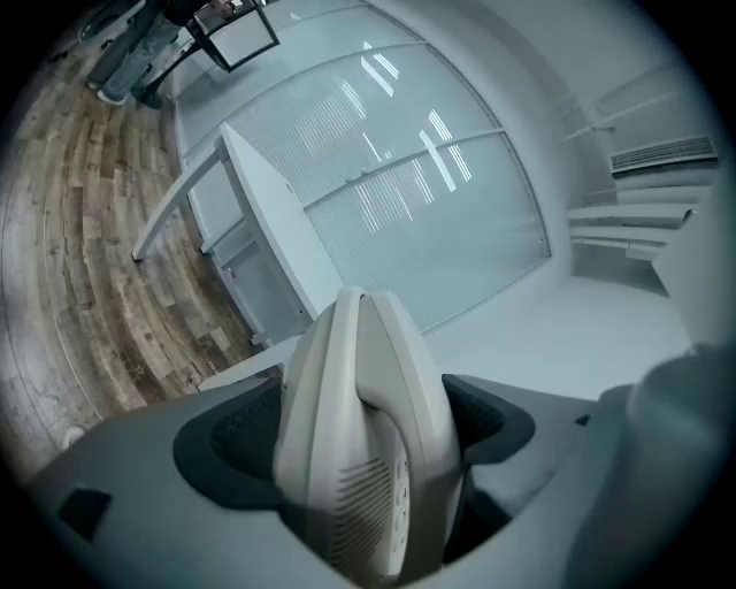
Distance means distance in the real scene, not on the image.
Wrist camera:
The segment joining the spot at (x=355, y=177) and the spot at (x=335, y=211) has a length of 24.5 cm.
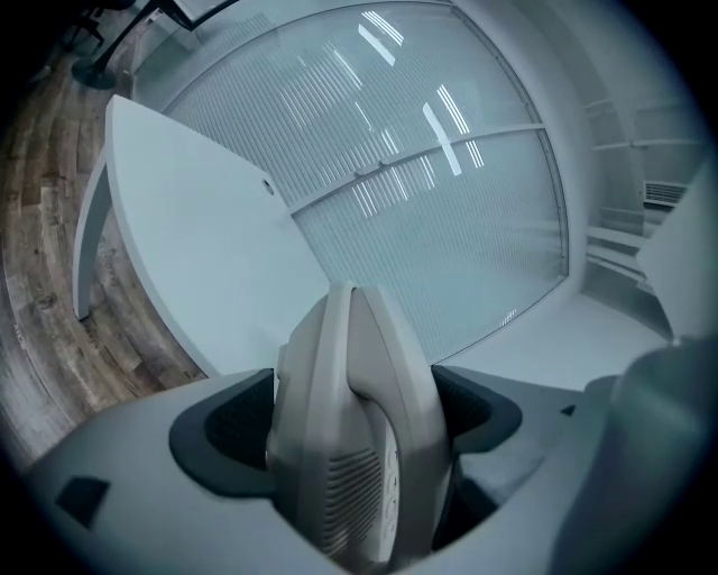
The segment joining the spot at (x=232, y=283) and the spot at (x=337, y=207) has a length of 57.9 cm.
